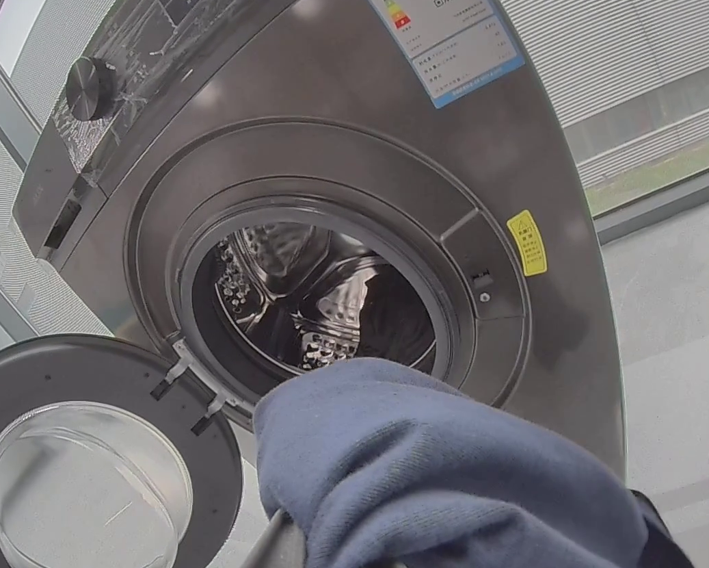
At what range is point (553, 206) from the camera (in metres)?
0.250

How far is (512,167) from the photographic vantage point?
0.796 ft

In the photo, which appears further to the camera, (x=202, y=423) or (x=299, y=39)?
(x=202, y=423)

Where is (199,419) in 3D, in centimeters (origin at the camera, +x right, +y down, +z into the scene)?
(-21.1, 18.5, 43.7)

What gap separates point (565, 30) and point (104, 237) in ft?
3.648

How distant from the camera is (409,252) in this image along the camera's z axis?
30.2 cm

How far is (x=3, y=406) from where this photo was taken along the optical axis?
29.5cm

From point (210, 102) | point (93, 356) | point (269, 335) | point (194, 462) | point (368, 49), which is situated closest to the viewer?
point (368, 49)

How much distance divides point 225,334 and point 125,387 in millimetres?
156

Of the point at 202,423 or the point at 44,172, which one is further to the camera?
the point at 202,423

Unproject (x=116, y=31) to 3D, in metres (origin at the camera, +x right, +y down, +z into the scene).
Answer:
(-0.192, -0.221, 0.227)

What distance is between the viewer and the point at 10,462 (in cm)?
29.0

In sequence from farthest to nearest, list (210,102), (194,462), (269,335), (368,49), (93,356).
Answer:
(269,335)
(194,462)
(93,356)
(210,102)
(368,49)

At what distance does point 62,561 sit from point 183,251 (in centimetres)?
49.6

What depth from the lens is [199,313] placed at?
0.416m

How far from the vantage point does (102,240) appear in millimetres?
360

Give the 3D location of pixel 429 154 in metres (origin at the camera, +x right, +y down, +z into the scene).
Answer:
(0.055, -0.094, 0.253)

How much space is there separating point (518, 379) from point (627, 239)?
0.848 metres

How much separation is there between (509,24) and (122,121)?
31.3 centimetres

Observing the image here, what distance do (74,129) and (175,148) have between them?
12.5 centimetres

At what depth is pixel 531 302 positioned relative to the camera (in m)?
0.295

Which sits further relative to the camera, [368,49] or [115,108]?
[115,108]

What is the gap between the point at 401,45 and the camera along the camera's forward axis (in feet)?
0.702
